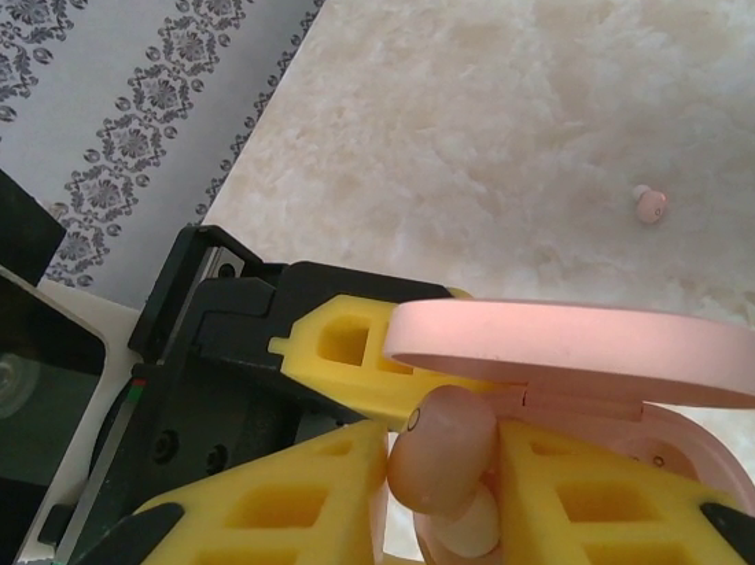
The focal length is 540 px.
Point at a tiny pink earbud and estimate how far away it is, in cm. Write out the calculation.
Pixel: (651, 209)
Opposite edges: (649, 188), (649, 222)
Apparent size = 222 - 188 = 34 px
Actual size ≈ 2.3 cm
Depth = focal length * actual size / apparent size = 540 * 2.3 / 34 = 36.5 cm
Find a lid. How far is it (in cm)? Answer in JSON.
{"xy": [593, 353], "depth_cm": 6.4}
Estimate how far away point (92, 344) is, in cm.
11.3
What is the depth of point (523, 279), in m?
0.387
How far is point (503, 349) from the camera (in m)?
0.070
